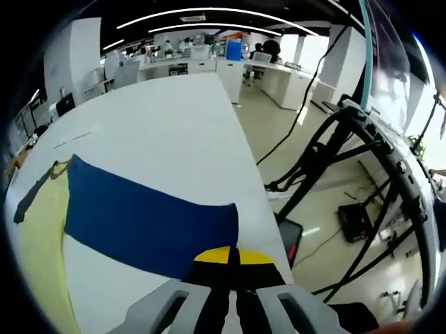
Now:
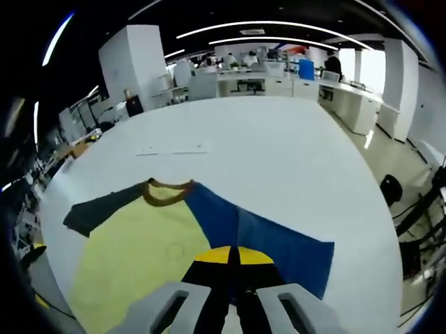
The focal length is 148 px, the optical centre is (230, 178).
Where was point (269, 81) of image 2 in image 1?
[192, 64]
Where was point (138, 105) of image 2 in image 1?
[71, 103]
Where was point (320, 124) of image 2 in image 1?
[204, 90]
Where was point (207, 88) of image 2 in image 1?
[130, 77]
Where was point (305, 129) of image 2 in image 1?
[181, 97]
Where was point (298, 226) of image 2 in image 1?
[123, 172]
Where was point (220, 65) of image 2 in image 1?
[156, 53]
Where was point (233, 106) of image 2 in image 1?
[134, 90]
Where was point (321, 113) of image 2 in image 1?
[214, 82]
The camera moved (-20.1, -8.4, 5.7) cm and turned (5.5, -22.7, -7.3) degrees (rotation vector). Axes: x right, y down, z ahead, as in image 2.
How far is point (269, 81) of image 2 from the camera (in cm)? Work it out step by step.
In image 1: (192, 64)
Lens distortion: too large to triangulate
Estimated depth ~ 168.2 cm
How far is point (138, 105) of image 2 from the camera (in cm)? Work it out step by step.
In image 1: (71, 103)
Lens distortion: too large to triangulate
Estimated depth ~ 206.1 cm
